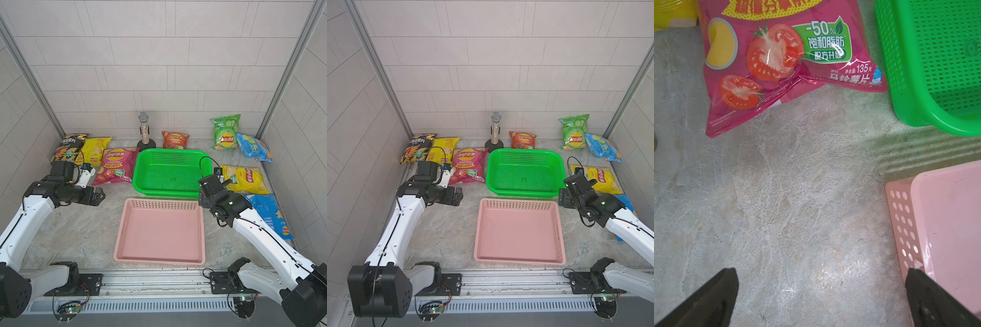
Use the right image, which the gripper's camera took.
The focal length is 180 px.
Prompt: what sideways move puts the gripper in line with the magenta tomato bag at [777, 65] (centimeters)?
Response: 4.3 cm left.

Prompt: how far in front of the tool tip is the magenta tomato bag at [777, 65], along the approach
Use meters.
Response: Roughly 0.131 m.

